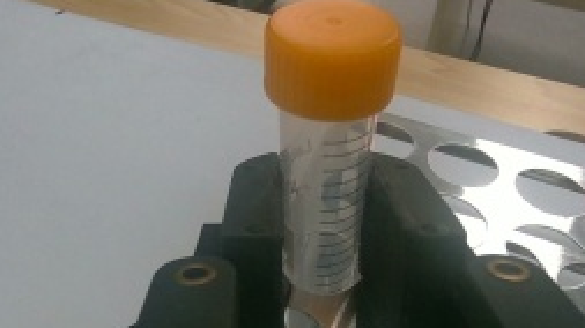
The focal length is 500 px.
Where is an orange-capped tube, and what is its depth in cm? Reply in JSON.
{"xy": [331, 35], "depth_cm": 6.9}
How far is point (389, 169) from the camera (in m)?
0.094
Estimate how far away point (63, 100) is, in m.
0.278
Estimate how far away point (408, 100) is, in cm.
29.0
